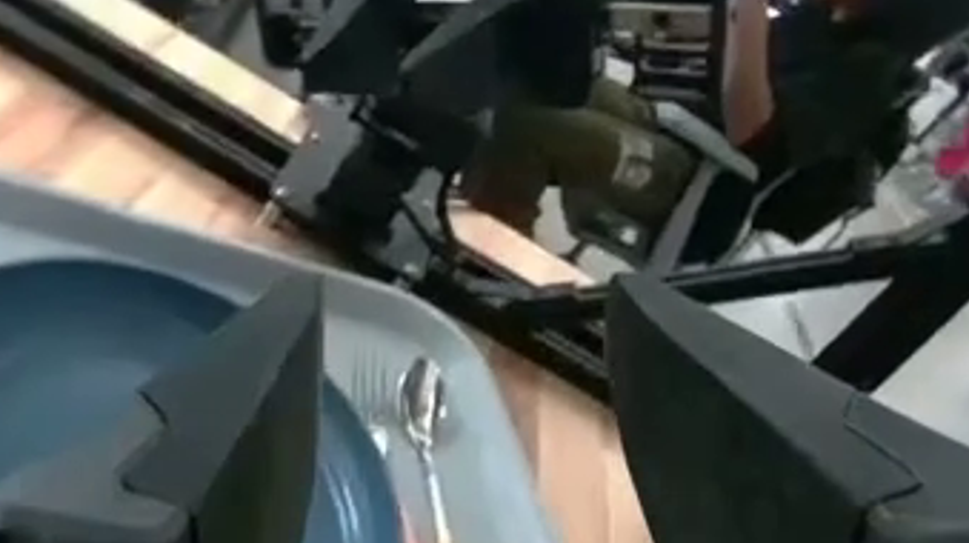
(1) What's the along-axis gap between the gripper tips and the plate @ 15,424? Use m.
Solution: 0.254 m
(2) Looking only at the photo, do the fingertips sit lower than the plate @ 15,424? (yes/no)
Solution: no
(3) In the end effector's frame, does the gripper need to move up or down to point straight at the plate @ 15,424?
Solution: down
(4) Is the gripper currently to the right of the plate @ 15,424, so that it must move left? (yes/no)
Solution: yes
